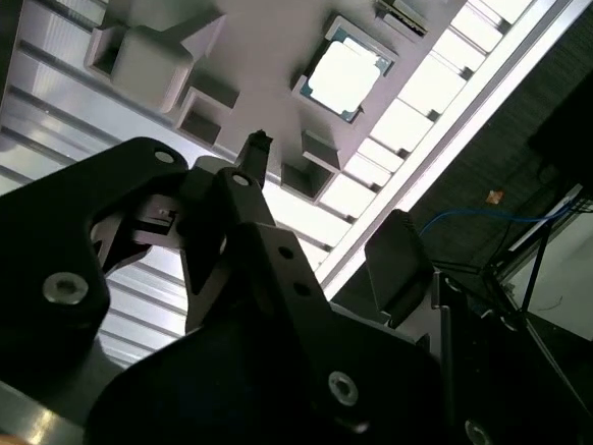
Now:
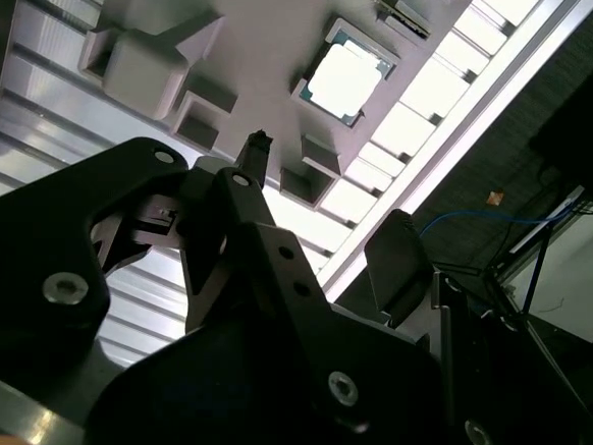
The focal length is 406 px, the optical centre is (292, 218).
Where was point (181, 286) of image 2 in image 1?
[183, 282]
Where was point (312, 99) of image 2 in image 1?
[312, 95]
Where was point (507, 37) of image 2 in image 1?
[503, 34]
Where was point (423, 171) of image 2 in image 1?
[421, 167]
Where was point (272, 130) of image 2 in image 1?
[272, 128]
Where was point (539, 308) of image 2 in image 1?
[538, 306]
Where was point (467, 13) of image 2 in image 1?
[463, 11]
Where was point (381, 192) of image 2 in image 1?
[380, 188]
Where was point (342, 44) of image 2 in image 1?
[342, 41]
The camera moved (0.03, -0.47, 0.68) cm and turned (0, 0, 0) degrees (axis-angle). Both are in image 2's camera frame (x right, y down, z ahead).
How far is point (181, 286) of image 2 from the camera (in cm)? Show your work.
In image 1: (183, 282)
Lens distortion: small
Corrected for the turn = (183, 282) rotated by (0, 0, 0) degrees = (183, 282)
Disparity in y = 282 - 286 = -4 px, too small to triangulate
Depth by eye ≈ 42.4 cm
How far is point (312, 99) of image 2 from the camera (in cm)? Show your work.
In image 1: (312, 95)
Lens distortion: small
Corrected for the turn = (312, 95) rotated by (0, 0, 0) degrees = (312, 95)
Disparity in y = 95 - 99 = -4 px, too small to triangulate
Depth by eye ≈ 29.8 cm
